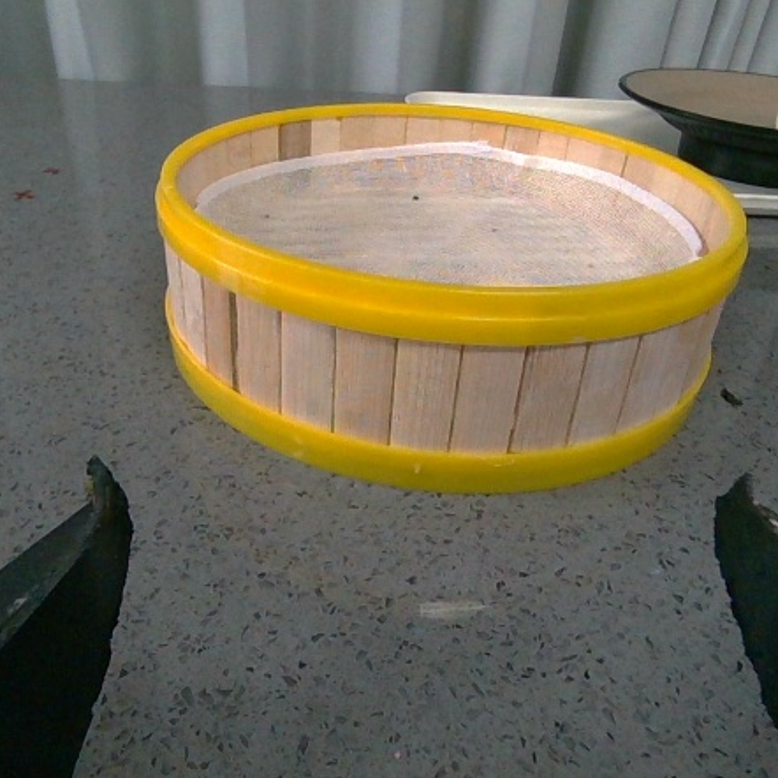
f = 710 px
Determine if the end effector, advanced 35 mm along its pointing direction, would still be short of the yellow-rimmed wooden steamer basket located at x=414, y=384. Return a boolean.
Answer: true
Estimate how far the yellow-rimmed wooden steamer basket sits to the left or right of the gripper tips. Tell me briefly.
Answer: 8 mm to the right, more or less.
